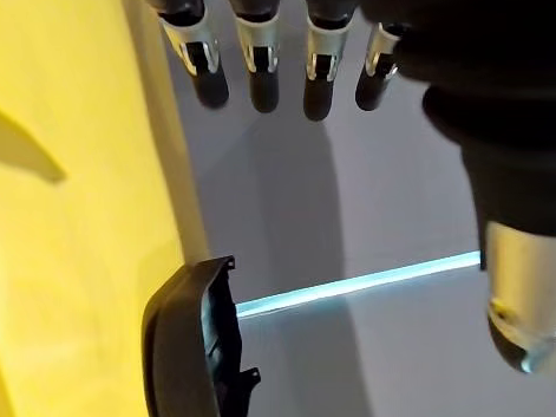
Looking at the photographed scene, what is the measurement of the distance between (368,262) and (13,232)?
0.833 metres

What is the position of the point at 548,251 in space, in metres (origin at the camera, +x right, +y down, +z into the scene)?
(0.053, 0.008, 0.071)

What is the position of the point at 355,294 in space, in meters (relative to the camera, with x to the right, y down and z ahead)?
(0.195, 0.215, 0.914)

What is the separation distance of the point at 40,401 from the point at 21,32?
0.190 meters

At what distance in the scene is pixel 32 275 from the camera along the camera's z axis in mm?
181

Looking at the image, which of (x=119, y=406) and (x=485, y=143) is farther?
(x=119, y=406)

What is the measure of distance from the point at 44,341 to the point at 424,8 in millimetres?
204

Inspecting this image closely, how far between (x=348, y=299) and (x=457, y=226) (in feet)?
1.075

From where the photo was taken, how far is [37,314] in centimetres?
17.9

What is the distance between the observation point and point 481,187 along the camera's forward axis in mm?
75

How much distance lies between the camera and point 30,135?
19.9 cm

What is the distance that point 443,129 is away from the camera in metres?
0.073

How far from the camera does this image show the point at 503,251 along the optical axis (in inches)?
3.41

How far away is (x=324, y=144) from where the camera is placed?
889mm

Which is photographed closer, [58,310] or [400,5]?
[400,5]

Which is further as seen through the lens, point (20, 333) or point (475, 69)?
point (20, 333)

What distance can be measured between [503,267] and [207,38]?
0.396 feet

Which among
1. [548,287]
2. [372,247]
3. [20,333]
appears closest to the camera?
[548,287]

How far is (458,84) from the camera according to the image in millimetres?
59

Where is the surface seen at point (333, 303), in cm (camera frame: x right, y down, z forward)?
(13.9, 23.5, 91.3)

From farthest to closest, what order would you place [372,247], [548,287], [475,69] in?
1. [372,247]
2. [548,287]
3. [475,69]

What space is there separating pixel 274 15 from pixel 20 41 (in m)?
0.154

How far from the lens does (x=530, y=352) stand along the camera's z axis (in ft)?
0.372
